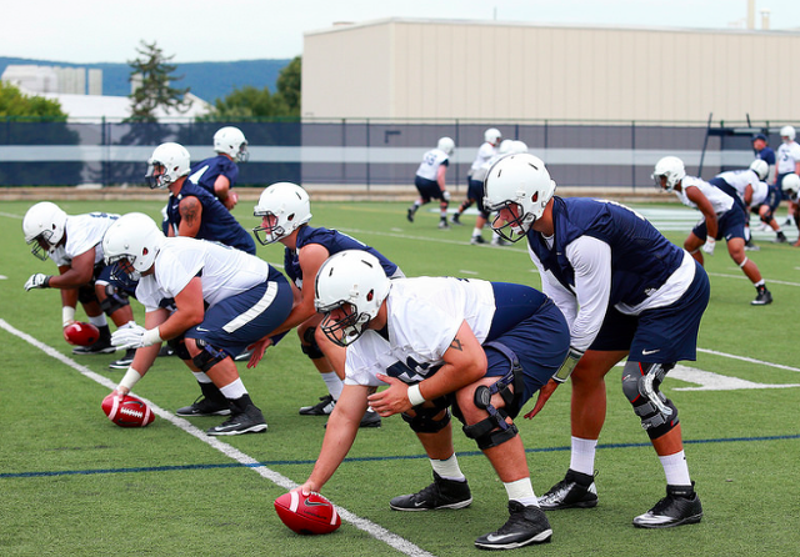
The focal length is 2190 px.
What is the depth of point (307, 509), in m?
9.61
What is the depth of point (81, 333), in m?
18.78
